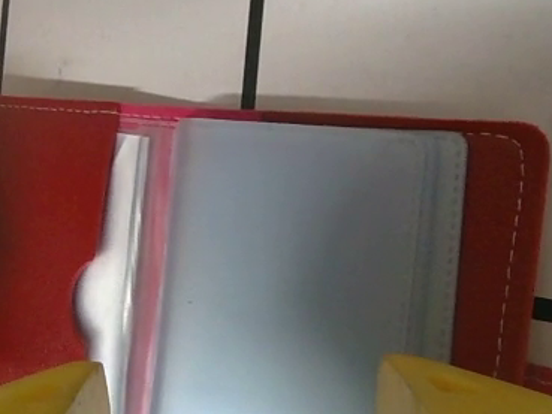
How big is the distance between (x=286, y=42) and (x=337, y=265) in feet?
0.169

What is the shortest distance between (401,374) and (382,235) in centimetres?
3.5

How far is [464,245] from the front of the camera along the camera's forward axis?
10.9 centimetres

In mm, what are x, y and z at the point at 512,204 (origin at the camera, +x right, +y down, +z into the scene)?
(41, -1, 106)

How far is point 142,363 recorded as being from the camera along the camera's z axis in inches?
5.75

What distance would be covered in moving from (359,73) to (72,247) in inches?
3.45

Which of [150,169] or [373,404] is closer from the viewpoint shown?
[373,404]

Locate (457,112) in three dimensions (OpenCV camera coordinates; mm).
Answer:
(34, -18, 114)

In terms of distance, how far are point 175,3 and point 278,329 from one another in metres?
0.086

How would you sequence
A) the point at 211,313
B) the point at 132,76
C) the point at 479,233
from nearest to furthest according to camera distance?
the point at 479,233, the point at 211,313, the point at 132,76

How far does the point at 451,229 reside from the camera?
10.9 cm

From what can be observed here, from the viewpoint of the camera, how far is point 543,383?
0.108 meters

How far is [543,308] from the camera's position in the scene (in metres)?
0.108

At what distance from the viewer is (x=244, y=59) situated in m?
0.138

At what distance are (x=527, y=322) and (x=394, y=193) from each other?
3.1 centimetres

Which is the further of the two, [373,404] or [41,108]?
[41,108]

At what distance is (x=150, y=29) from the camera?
0.153 m

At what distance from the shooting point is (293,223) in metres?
0.121

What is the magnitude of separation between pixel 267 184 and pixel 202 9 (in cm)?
5.2

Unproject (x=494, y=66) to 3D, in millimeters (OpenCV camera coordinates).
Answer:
(40, -26, 111)

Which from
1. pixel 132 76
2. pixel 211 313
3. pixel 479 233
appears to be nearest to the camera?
pixel 479 233

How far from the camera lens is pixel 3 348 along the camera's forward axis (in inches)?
6.54

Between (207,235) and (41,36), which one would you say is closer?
(207,235)
